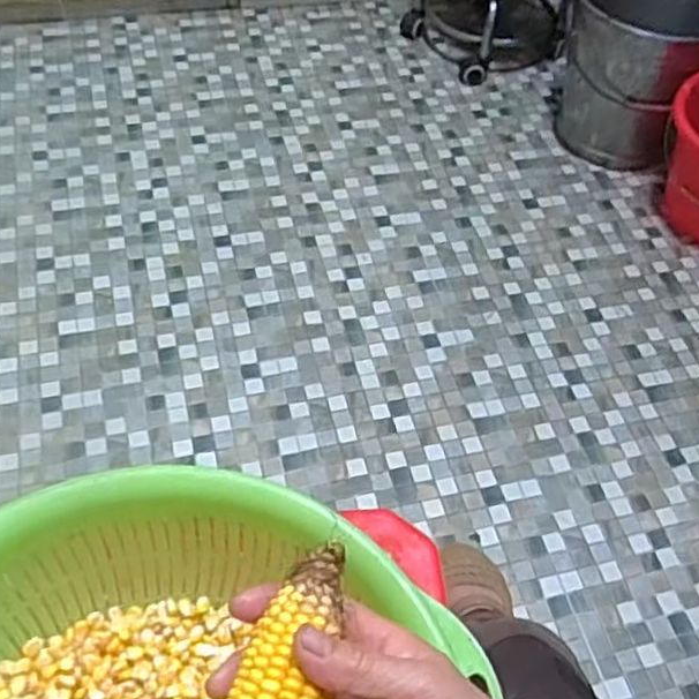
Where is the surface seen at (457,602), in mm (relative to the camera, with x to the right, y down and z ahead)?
(133, 312, 956)

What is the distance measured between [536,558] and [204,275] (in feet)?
2.38

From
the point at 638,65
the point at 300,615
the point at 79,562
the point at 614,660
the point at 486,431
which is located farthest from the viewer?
the point at 638,65

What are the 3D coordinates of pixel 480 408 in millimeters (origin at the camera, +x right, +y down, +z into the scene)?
(205, 93, 1226)

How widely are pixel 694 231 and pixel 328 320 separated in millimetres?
730

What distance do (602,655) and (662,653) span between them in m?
0.08

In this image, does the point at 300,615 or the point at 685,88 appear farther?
the point at 685,88

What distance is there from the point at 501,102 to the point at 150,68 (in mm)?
757

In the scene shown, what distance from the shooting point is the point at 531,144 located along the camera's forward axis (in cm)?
166.3

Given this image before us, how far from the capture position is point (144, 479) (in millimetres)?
460

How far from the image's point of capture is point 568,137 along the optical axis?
1.66 m

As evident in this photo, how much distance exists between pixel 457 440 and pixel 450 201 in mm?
540

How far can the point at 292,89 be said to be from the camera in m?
1.74

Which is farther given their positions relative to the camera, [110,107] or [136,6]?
[136,6]

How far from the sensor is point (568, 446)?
117.8cm

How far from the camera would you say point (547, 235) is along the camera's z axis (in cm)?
147.7

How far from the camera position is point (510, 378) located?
4.155ft

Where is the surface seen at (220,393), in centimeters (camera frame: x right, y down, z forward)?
(-19.5, 6.9, 121.9)

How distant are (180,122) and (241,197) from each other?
25.0cm

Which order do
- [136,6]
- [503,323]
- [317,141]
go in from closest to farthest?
[503,323]
[317,141]
[136,6]

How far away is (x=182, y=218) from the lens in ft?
4.78

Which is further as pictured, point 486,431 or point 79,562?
point 486,431

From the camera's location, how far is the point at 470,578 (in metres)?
1.00
